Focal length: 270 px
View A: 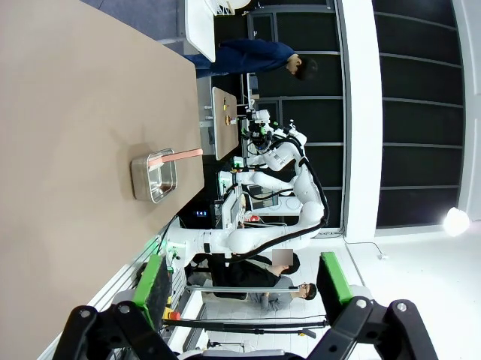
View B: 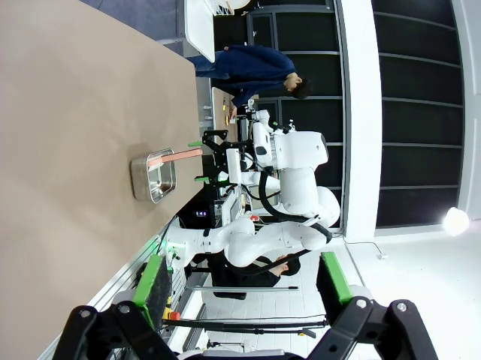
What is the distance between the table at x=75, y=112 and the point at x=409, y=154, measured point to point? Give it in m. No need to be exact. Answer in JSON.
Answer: {"value_m": 4.6}
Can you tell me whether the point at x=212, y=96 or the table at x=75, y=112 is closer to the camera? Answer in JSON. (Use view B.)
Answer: {"value": "table at x=75, y=112"}
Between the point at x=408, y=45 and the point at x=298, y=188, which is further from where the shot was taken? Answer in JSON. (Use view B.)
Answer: {"value": "point at x=408, y=45"}
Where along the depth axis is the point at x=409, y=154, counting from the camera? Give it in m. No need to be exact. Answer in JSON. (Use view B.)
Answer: {"value_m": 3.9}
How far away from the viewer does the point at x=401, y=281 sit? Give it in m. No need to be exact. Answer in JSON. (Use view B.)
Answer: {"value_m": 3.1}
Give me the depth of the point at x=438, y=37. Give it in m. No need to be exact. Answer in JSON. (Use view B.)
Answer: {"value_m": 3.1}
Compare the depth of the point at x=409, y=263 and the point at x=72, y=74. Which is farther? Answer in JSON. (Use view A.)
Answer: {"value": "point at x=409, y=263"}
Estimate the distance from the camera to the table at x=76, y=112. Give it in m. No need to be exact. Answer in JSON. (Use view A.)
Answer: {"value_m": 0.4}
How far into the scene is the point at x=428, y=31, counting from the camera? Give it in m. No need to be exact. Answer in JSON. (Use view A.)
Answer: {"value_m": 3.1}
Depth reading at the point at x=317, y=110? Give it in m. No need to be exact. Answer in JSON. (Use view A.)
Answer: {"value_m": 4.1}
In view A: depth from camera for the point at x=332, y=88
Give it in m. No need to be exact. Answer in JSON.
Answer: {"value_m": 4.0}
